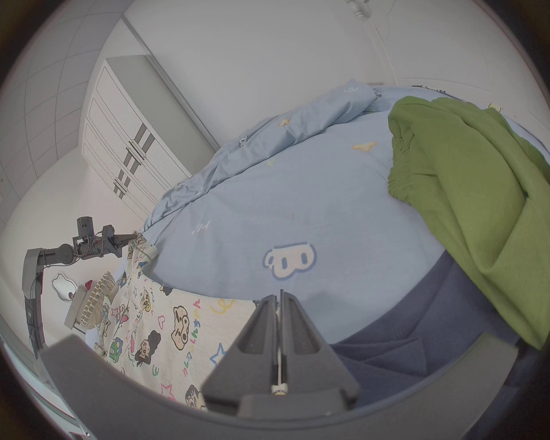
1. Is the point at column 240, row 138 farther from the camera than the point at column 206, row 215, or is it the other way around?
The point at column 240, row 138, I'd say.
2. Find out if the point at column 351, row 203 is farther than 20 cm from the camera
Write 1 for yes and 0 for no.
0
3. In the actual world, the point at column 351, row 203 is how far from the point at column 237, row 88 (cm)?
Around 149.9 cm.
4. Work out how far the point at column 184, row 121 is from the camera's viewpoint. Give it in cm.
I'd say 114.9 cm.
5. Camera-wise, the point at column 260, row 148 or the point at column 237, row 88, which is closer?
Closer: the point at column 260, row 148
6. Say the depth of the point at column 228, row 266. Give it in cm.
16.6 cm, roughly.
7. how far away is the point at column 228, row 266 from the point at column 260, row 148
Give it in cm.
That's roughly 35.4 cm.
8. Find the real distance, not the image one, between the point at column 184, row 121 and the point at column 240, row 138. Give it in cm.
Roughly 117.2 cm in a straight line.
